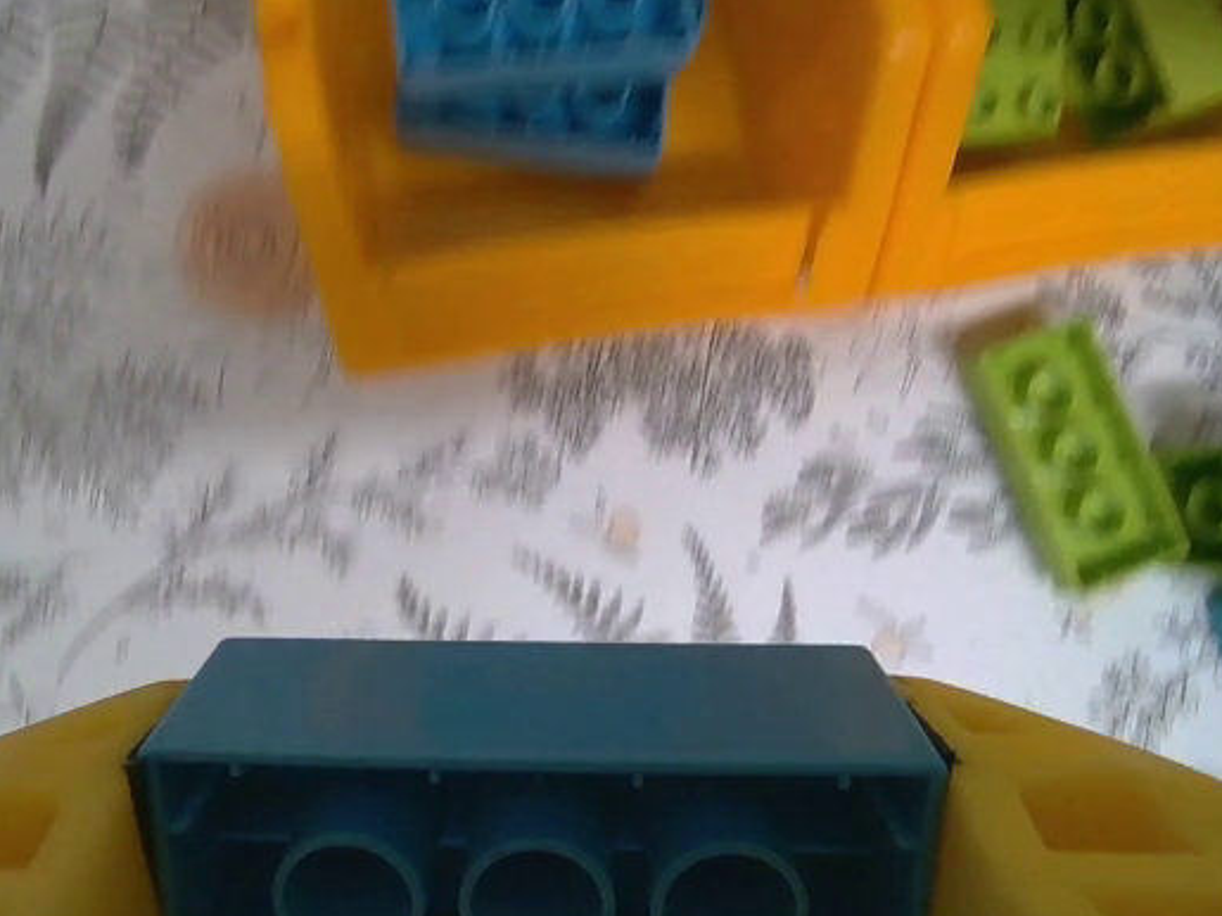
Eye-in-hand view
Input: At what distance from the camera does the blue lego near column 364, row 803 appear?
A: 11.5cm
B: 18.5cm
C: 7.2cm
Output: C
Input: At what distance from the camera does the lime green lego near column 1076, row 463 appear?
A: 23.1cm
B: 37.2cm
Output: A
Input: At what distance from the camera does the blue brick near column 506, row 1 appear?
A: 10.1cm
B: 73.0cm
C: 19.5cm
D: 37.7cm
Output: C
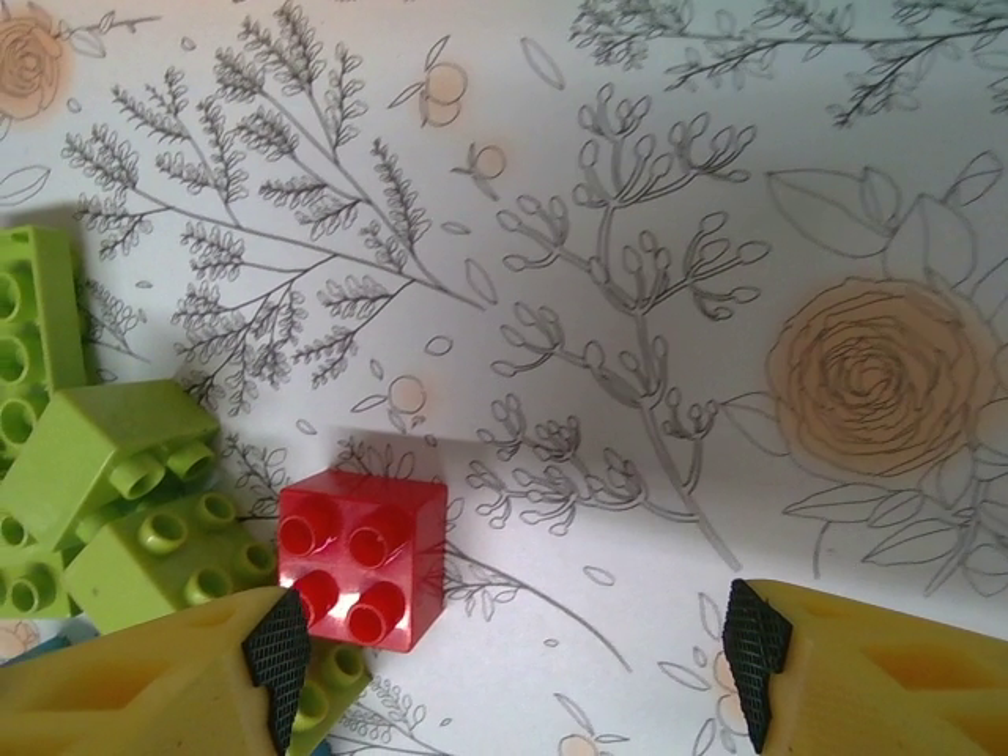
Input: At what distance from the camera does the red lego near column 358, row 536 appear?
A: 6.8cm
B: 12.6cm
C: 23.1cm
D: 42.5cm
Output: B
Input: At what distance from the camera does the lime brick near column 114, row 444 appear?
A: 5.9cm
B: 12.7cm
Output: B
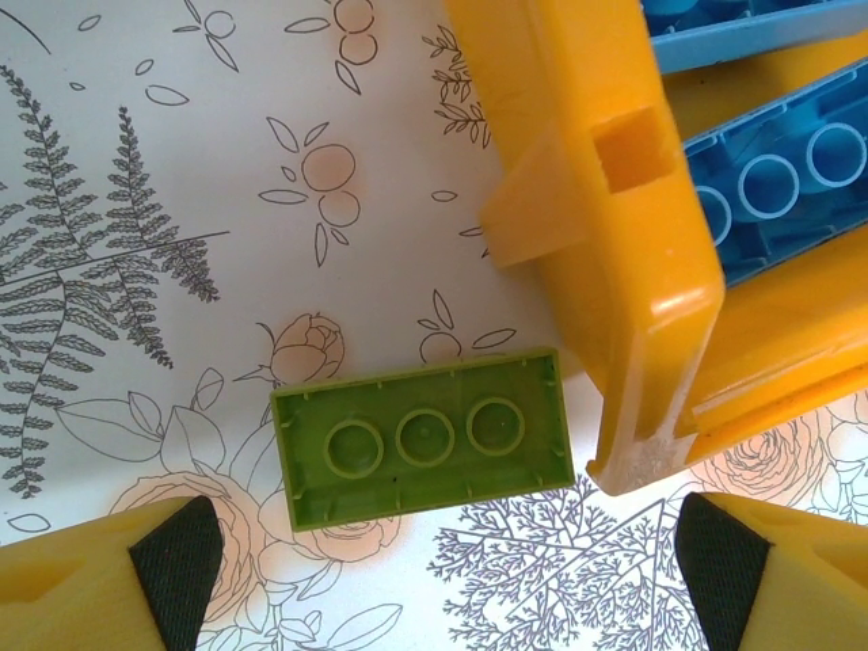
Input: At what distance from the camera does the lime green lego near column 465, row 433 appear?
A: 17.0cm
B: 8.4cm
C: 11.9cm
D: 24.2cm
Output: C
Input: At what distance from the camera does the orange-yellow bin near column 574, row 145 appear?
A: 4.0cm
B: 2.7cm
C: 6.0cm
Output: C
